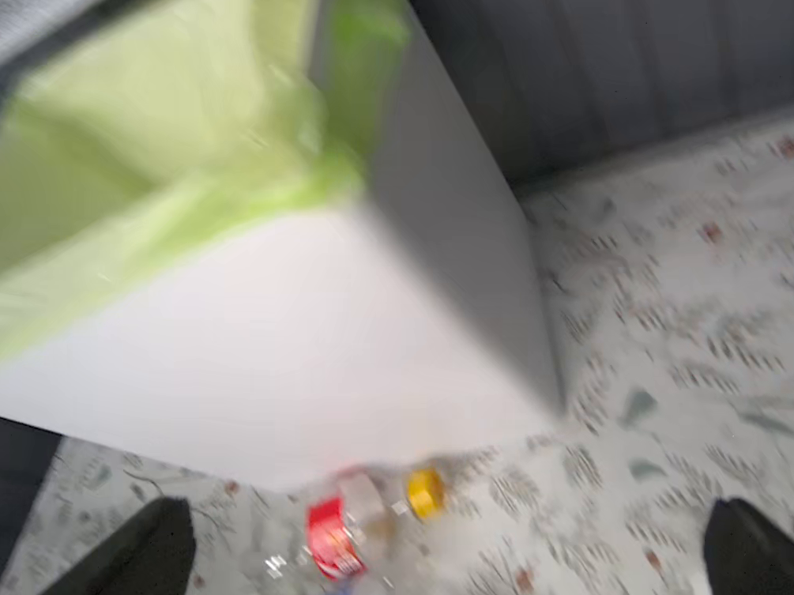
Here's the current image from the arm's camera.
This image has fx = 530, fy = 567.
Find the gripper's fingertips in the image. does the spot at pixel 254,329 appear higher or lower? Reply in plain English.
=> In the image, the spot at pixel 254,329 appears higher than the gripper's fingertips.
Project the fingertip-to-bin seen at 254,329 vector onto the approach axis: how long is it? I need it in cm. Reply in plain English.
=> 13.8 centimetres more.
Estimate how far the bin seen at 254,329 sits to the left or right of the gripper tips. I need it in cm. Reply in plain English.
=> Around 8.8 centimetres to the left.
